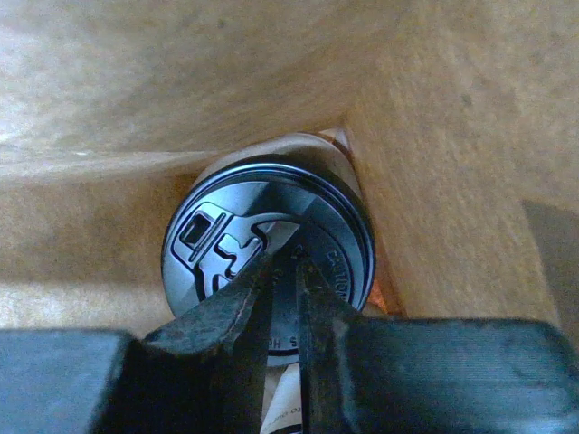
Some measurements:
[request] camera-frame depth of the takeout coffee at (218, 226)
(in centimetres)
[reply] Around 14.8 centimetres.
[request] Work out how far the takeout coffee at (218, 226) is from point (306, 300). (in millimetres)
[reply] Around 62 millimetres.
